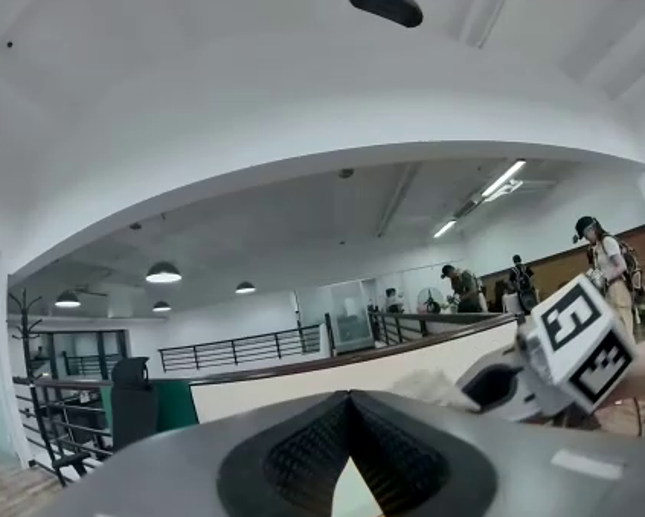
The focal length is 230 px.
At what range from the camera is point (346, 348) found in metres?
5.277

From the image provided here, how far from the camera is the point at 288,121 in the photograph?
1387 millimetres

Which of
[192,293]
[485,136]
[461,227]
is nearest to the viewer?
[485,136]

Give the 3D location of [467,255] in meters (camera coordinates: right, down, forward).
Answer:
(3.470, -0.132, 4.889)

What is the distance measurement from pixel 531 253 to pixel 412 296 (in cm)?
291.5

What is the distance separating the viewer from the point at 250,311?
5.893m

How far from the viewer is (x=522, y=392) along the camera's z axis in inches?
5.56

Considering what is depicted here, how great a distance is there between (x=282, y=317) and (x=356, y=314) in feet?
6.241

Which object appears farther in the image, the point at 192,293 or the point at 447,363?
the point at 192,293

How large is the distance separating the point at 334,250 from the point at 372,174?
220.2 cm

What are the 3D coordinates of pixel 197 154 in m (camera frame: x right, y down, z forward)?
(-0.813, -0.674, 1.382)

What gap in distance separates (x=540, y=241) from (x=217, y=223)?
6502 millimetres

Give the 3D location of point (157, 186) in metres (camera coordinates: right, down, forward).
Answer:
(-1.082, -0.482, 1.365)

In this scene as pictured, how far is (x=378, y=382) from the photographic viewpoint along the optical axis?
3.127ft

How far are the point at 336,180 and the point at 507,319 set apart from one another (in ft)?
10.186

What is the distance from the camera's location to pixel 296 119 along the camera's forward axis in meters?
1.386

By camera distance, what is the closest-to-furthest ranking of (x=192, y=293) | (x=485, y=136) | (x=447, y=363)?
(x=447, y=363) < (x=485, y=136) < (x=192, y=293)

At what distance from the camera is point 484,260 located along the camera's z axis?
463.4 cm

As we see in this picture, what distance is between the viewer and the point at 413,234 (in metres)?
5.053

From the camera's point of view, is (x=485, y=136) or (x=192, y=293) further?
(x=192, y=293)

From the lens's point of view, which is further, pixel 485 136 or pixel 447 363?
pixel 485 136

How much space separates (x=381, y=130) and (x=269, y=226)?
3.322 meters

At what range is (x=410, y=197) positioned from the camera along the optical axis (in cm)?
402.2
